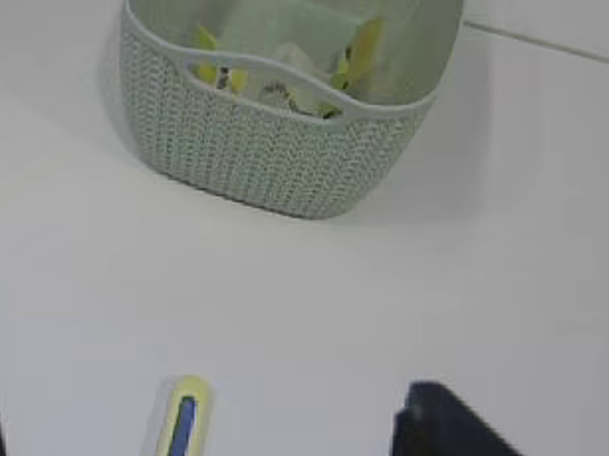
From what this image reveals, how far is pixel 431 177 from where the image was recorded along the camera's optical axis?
1.736 ft

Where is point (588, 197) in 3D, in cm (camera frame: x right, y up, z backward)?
(15.2, 1.7, -54.8)

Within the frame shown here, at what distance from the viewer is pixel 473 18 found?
0.64 m

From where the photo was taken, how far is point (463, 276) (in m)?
0.49

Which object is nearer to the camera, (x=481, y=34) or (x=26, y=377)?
(x=26, y=377)

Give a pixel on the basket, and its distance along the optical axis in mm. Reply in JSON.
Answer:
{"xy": [260, 151], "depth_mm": 442}

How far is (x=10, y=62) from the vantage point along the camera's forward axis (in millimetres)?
510

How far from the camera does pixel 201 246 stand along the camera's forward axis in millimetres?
459

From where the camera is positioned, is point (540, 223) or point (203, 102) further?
point (540, 223)

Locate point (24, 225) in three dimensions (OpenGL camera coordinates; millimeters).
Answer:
(-130, 1, -442)

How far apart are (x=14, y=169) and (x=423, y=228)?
0.21 m

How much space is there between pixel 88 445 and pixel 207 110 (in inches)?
5.99

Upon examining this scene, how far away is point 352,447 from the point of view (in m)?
0.41

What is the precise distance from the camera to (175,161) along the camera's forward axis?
0.47 metres

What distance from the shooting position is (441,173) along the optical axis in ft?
1.75

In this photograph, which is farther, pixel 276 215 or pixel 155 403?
pixel 276 215

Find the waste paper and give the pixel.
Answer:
(292,56)

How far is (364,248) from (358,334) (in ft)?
0.17

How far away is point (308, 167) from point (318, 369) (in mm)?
91
